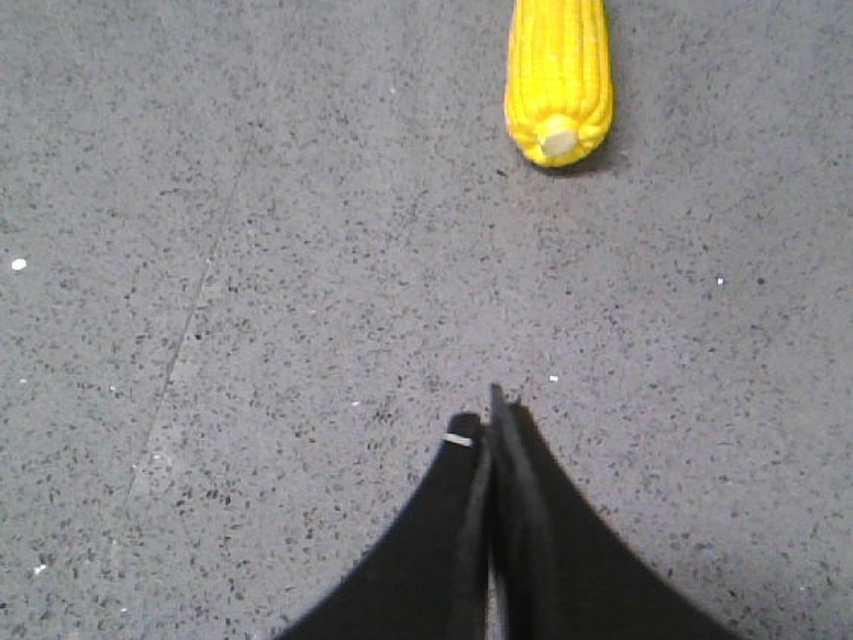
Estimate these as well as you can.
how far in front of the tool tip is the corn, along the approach about 23.6 cm
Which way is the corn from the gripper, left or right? right
